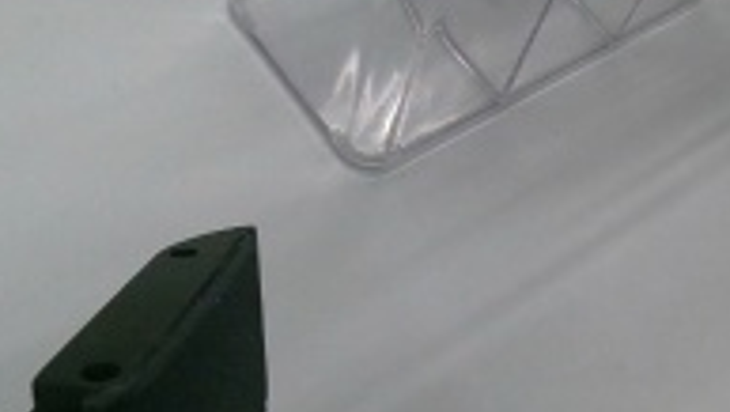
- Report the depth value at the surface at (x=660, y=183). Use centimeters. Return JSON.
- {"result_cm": 20.0}
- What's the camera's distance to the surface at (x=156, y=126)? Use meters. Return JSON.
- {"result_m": 0.188}
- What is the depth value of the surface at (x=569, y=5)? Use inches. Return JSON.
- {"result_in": 7.6}
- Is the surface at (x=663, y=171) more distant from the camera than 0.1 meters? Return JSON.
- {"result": true}
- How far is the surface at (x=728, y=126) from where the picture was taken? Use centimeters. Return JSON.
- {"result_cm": 21.3}
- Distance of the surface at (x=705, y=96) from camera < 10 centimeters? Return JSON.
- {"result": false}
